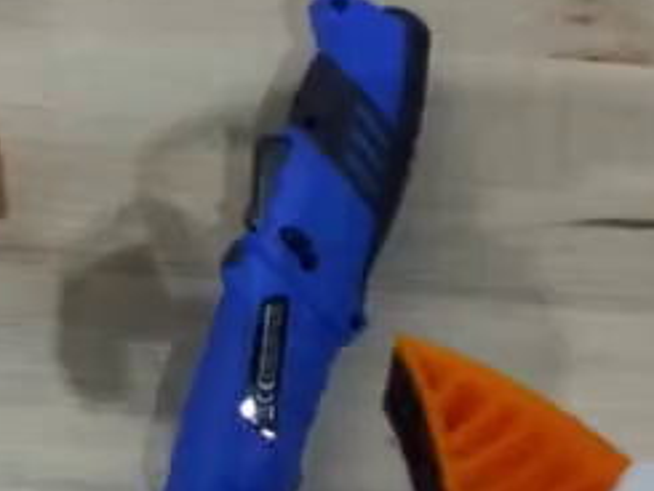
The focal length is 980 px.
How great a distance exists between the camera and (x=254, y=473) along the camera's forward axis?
0.34m

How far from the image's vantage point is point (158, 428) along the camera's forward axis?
14.98 inches

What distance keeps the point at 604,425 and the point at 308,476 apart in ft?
0.38

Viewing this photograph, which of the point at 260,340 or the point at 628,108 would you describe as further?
the point at 628,108

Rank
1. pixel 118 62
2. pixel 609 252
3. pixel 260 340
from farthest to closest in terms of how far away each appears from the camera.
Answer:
pixel 609 252 → pixel 118 62 → pixel 260 340

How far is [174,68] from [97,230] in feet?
0.23

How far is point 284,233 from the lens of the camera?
344mm

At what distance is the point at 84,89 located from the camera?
1.208 ft

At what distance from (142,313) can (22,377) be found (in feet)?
0.18

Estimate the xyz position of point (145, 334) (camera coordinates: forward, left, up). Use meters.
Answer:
(0.377, 0.071, -0.035)

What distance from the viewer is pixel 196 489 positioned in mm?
344

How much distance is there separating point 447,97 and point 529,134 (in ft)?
0.11

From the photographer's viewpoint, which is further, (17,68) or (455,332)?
(455,332)

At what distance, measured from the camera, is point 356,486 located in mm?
393

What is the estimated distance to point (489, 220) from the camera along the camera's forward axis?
393mm

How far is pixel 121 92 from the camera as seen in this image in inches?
14.57

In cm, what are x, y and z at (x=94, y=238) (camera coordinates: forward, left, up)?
(37.2, 9.0, 0.3)

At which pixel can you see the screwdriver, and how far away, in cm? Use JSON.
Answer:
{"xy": [305, 270], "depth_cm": 34.4}
